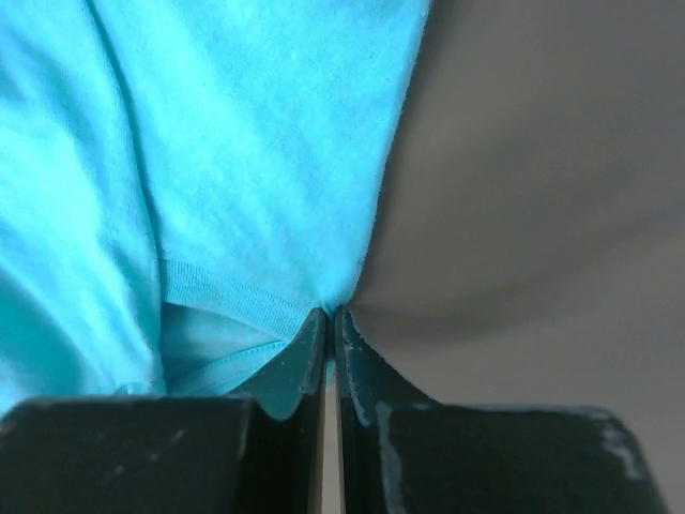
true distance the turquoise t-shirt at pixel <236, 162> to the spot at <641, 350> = 15 cm.
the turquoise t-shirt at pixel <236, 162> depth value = 13 cm.
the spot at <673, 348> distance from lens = 14 cm.
